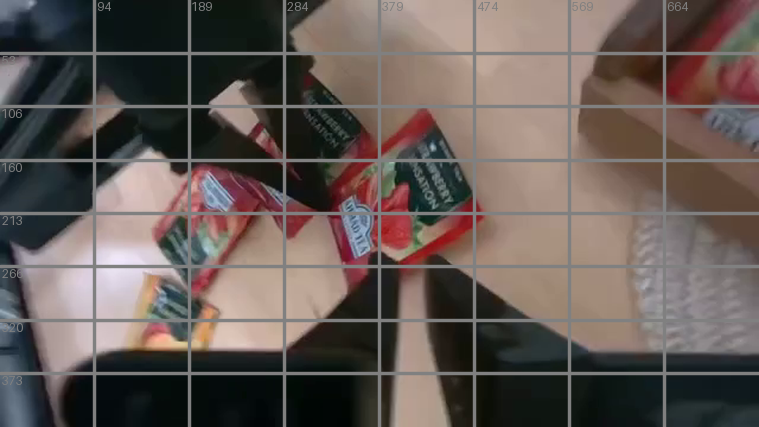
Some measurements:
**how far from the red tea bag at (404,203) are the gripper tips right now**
Straight-line range from the fingertips to the red tea bag at (404,203): 8.2 cm.

